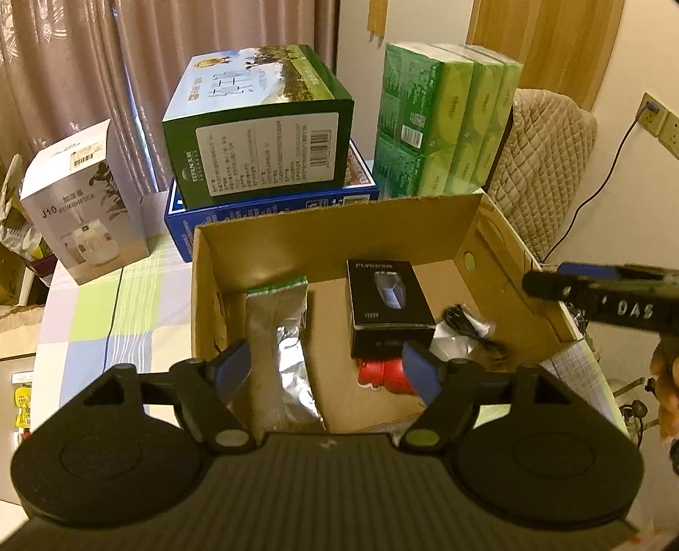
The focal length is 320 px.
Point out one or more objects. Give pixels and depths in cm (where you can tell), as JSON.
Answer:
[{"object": "open cardboard box", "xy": [337, 226], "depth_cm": 34.3}, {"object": "black product box", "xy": [387, 305], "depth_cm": 31.5}, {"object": "silver foil pouch", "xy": [284, 339], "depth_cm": 30.9}, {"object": "checked tablecloth", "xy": [119, 305], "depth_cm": 36.9}, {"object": "coiled black cable", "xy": [467, 326]}, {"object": "green carton", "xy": [258, 135], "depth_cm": 30.7}]

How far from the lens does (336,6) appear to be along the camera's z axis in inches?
35.56

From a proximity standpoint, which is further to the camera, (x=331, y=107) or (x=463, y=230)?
(x=463, y=230)

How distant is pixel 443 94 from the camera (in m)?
0.331

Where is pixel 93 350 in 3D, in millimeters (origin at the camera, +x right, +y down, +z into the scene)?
(-316, 100, 323)

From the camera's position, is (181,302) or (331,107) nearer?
(331,107)

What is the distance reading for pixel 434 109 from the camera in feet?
1.132

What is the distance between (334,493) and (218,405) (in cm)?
3.9

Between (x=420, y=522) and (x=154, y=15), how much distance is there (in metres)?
1.393

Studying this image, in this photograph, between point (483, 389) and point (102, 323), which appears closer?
point (483, 389)

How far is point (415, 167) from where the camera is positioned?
1.358 ft

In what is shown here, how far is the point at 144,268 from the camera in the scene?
0.409m

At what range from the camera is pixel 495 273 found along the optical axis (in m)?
0.362

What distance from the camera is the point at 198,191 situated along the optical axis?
340 mm

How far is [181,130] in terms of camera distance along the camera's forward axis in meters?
0.274

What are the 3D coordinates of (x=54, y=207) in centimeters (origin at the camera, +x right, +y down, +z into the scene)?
(-34.5, -8.1, 27.3)

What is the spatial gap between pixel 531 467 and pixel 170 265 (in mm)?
464

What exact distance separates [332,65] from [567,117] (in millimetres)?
916
